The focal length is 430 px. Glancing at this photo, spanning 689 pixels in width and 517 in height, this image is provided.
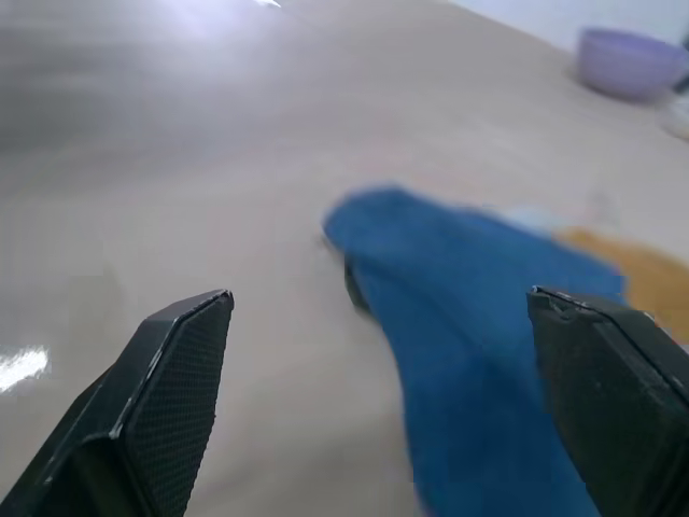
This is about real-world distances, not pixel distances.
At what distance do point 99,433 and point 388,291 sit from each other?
0.466 feet

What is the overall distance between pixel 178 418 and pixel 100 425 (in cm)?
1.5

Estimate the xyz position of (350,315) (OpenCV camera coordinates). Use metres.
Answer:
(0.006, 0.027, 0.205)

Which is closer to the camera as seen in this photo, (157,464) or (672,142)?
(157,464)

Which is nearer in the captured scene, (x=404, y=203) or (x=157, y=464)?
(x=157, y=464)

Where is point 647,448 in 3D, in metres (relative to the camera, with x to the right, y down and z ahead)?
(0.045, 0.028, 0.061)

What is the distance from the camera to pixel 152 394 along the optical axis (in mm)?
63

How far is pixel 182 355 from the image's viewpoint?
7.4 centimetres

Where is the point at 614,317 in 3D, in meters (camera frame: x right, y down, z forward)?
(0.049, 0.011, 0.075)

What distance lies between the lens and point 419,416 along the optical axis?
151 millimetres

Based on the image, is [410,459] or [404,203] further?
[404,203]

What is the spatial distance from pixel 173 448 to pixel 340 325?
13.3 cm

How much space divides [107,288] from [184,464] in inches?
6.29

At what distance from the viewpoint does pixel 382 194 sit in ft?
0.725

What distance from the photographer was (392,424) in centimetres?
15.7

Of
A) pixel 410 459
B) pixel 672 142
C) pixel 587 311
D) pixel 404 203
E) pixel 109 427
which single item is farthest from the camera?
pixel 672 142

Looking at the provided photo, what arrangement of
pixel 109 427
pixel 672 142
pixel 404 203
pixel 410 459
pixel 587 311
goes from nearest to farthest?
pixel 109 427
pixel 587 311
pixel 410 459
pixel 404 203
pixel 672 142

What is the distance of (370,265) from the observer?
0.192 m

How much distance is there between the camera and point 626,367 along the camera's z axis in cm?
6.6

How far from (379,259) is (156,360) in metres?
0.134

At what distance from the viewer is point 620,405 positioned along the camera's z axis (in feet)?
0.220

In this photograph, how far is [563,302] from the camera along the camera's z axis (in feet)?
0.286

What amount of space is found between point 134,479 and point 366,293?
14.1 cm
